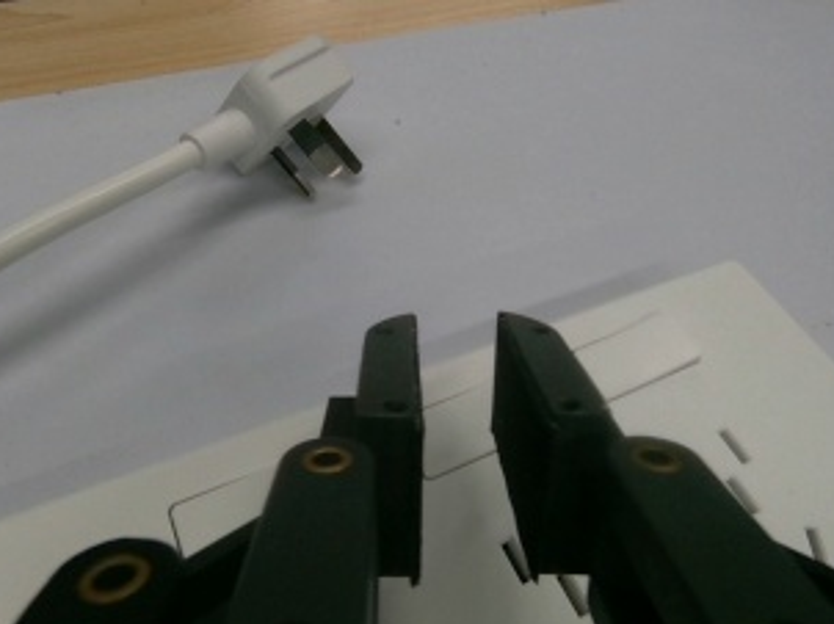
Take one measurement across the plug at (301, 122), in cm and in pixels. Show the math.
Actual size ≈ 4.1 cm
Edges: (246, 172), (351, 78)
Apparent size = √((351 − 246)² + (172 − 78)²) = 141 px
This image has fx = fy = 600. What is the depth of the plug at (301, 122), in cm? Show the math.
Depth = focal length × actual size ÷ apparent size = 600 × 4.1 ÷ 141 = 17.4 cm
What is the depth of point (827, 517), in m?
0.12
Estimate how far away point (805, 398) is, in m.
0.14
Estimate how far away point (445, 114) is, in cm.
21.8
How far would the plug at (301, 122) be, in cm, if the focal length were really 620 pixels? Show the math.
Depth = focal length × actual size ÷ apparent size = 620 × 4.1 ÷ 141 = 18.0 cm
